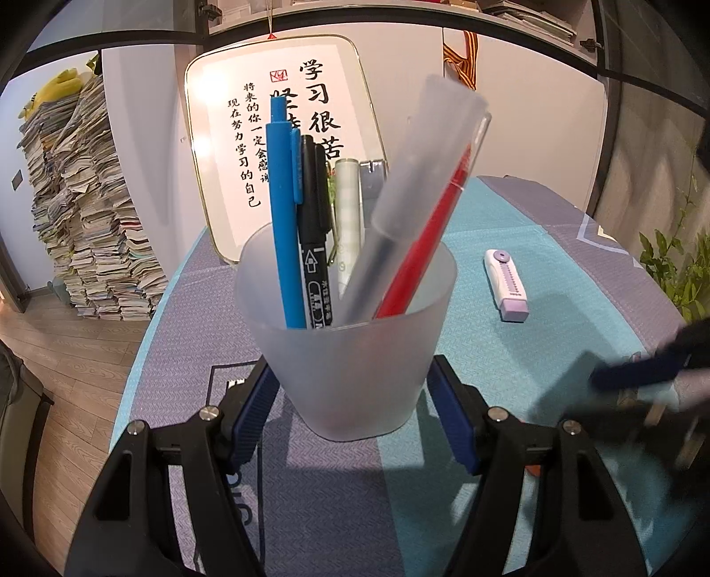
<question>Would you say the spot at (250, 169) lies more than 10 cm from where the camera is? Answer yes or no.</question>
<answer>yes</answer>
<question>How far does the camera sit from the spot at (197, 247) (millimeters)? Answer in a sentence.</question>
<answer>The spot at (197, 247) sits 277 mm from the camera.</answer>
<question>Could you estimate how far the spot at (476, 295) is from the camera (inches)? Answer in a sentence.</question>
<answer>The camera sees the spot at (476, 295) at a depth of 7.9 in.</answer>
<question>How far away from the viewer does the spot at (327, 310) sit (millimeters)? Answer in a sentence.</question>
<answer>The spot at (327, 310) appears at a camera distance of 107 mm.</answer>
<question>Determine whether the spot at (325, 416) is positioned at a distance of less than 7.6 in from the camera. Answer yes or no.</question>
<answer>yes</answer>
